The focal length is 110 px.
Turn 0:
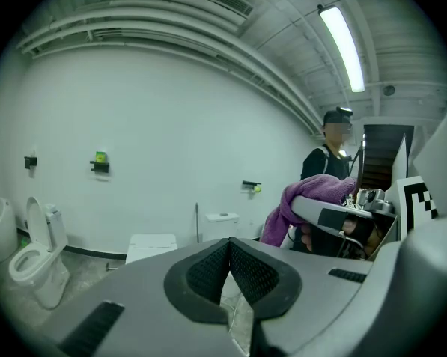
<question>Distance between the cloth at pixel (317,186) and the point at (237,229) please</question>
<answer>Around 165.8 cm.</answer>
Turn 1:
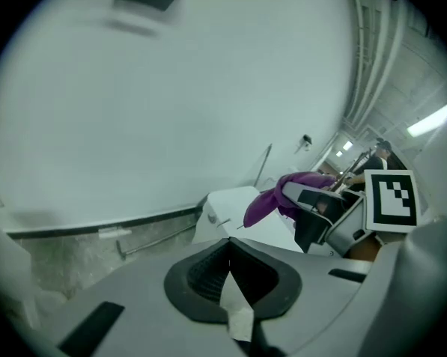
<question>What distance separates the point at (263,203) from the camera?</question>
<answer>Around 21.8 cm.</answer>
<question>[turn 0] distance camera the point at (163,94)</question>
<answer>Around 95.0 cm.</answer>
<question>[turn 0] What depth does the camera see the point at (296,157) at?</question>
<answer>Around 208.9 cm.</answer>
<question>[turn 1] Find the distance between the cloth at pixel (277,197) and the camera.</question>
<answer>Around 18.1 cm.</answer>
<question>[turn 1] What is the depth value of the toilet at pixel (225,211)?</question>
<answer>Around 45.6 cm.</answer>
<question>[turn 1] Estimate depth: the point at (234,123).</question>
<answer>Around 55.4 cm.</answer>
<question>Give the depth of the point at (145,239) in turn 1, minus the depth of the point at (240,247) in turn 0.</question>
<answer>50.5 cm.</answer>
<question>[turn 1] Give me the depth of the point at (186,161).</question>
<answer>Around 56.3 cm.</answer>
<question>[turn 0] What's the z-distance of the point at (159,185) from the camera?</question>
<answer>Around 107.0 cm.</answer>
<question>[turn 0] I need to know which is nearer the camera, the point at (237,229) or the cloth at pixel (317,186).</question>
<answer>The cloth at pixel (317,186).</answer>
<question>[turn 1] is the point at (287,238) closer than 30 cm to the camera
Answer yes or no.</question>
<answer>No.</answer>
